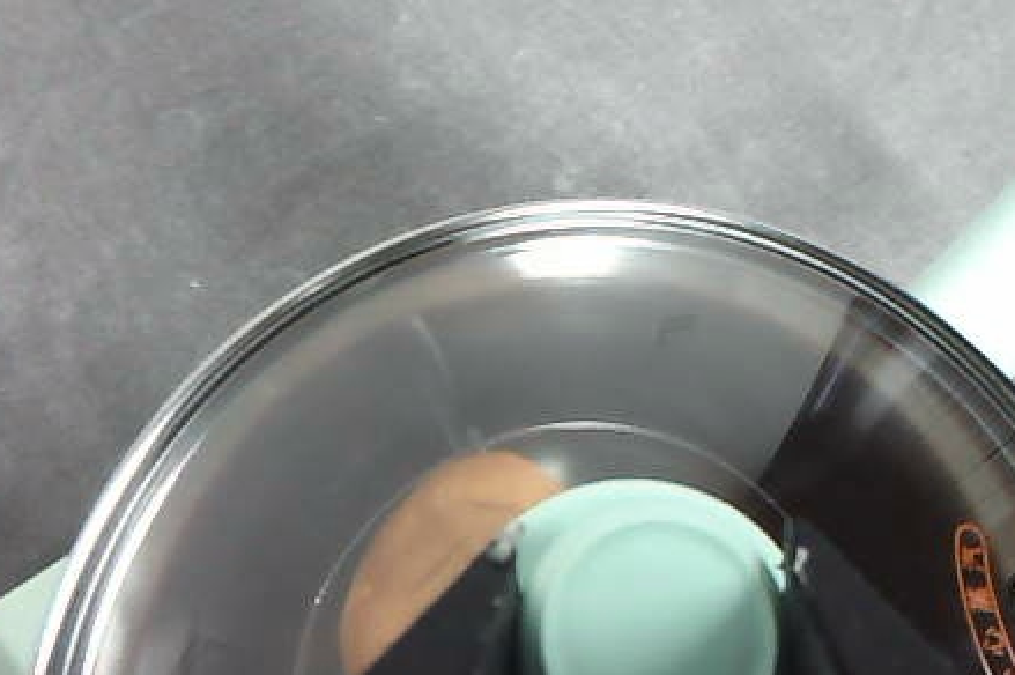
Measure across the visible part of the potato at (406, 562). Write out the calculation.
Real size ≈ 4.0 cm
Edges: (338, 625), (524, 455)
Size in the image = sqrt((524 - 338)^2 + (625 - 455)^2) = 252 px
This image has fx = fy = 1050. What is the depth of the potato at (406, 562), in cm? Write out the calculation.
Distance from the camera = focal length * real size / size in the image = 1050 * 4.0 / 252 = 16.7 cm
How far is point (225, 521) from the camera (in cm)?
15.7
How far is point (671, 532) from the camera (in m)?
0.113
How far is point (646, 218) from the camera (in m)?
0.173
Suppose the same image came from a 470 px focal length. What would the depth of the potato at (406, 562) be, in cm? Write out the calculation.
Distance from the camera = focal length * real size / size in the image = 470 * 4.0 / 252 = 7.5 cm
